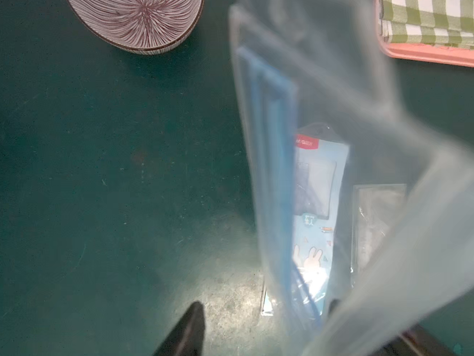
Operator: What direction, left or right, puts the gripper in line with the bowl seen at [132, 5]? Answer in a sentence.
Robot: Relative to my fingers, the bowl is on my left.
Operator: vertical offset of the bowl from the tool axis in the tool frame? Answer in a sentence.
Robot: In the wrist camera image, the vertical offset of the bowl from the gripper's pointing line is 0.122m up.
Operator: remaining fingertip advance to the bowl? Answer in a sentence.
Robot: To be level with the bowl, the gripper must still advance 0.209m.
